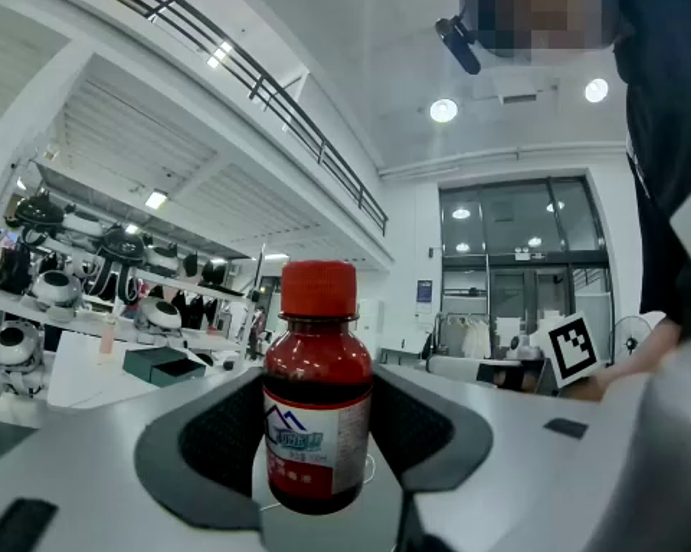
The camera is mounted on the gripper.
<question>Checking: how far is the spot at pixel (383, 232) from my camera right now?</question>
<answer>487.4cm.</answer>
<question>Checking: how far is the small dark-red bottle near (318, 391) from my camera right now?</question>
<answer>8.0cm.</answer>
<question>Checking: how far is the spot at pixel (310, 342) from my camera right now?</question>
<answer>8.7cm.</answer>
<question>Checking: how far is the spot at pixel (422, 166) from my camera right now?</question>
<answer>449.5cm.</answer>
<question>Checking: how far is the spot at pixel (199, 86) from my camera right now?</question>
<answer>110.3cm.</answer>
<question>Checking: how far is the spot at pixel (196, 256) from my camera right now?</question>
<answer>186.7cm.</answer>
